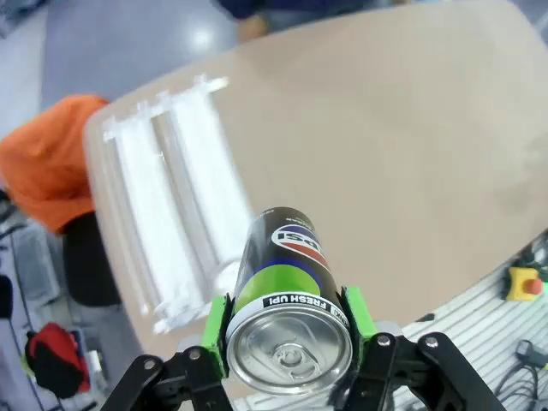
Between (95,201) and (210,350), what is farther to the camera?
(95,201)

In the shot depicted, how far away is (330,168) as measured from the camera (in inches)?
19.90

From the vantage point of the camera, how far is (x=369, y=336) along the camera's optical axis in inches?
4.15

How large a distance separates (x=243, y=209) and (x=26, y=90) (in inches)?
80.43

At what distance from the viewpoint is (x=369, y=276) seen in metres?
0.481

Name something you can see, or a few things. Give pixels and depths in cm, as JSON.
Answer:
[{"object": "held can", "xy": [287, 283], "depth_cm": 12.1}]

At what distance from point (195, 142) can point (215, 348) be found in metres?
0.462

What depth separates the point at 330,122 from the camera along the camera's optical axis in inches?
20.34

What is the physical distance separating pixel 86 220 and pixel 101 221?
2.024 feet

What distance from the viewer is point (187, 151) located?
1.674 feet

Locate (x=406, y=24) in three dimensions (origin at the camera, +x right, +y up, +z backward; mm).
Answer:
(281, 439, -551)

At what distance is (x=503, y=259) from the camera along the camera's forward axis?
478 millimetres

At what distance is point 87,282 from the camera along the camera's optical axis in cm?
96.8

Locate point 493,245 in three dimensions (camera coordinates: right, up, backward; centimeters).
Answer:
(39.9, -4.4, -48.2)

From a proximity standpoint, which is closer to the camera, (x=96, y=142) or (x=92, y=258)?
(x=96, y=142)

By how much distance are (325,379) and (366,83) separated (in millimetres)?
542

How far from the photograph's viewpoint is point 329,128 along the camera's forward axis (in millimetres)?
515

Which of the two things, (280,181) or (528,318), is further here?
(528,318)
